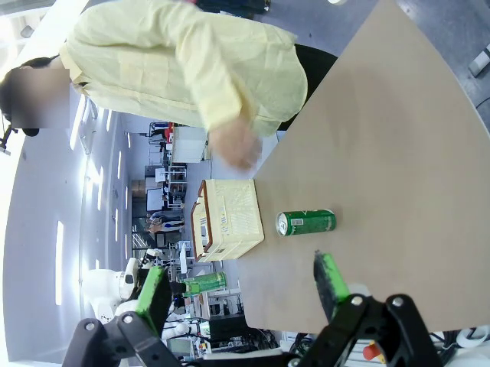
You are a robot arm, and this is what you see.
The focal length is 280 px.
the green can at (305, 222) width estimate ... 0.048 m.
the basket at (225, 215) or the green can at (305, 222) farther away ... The basket.
